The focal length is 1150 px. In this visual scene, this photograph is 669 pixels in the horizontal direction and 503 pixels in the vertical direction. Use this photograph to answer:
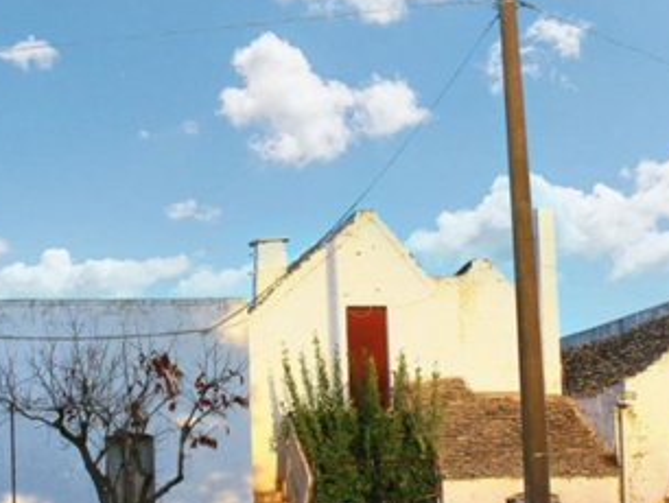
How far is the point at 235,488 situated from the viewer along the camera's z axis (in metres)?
19.5

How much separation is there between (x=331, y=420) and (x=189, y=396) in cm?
245

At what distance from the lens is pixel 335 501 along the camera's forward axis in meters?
18.8

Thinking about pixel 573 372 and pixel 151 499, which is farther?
pixel 573 372

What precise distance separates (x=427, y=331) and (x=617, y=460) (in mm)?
4148

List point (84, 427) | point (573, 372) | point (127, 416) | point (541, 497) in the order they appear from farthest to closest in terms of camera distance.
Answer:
point (573, 372) → point (127, 416) → point (84, 427) → point (541, 497)

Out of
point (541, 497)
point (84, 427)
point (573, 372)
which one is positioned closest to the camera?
point (541, 497)

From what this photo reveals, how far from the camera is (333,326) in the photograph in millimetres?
20775

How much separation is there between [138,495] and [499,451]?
593 cm

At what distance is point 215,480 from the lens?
63.7ft

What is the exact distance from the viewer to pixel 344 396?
20294 millimetres

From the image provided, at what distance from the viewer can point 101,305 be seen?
19674 millimetres

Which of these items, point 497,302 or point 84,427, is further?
point 497,302

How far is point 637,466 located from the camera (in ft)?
62.3

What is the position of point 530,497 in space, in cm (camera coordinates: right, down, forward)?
(219, 275, 1283)

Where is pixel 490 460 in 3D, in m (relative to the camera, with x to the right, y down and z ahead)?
(2.55, 3.41, 18.77)

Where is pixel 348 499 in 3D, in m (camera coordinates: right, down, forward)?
(0.23, 4.09, 18.84)

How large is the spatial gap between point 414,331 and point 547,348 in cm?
246

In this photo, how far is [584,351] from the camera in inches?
933

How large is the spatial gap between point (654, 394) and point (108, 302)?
9356mm

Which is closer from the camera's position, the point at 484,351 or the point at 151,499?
the point at 151,499

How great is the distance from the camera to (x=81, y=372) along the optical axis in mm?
18569

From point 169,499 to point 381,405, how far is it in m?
4.11
